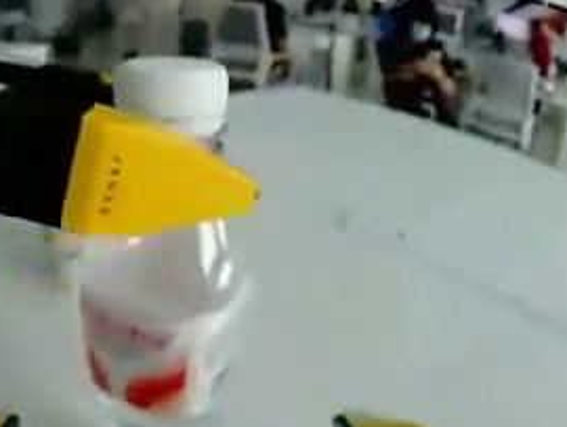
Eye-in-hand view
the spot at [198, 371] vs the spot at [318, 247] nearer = The spot at [198, 371].
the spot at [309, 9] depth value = 3416mm.
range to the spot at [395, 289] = 350mm.
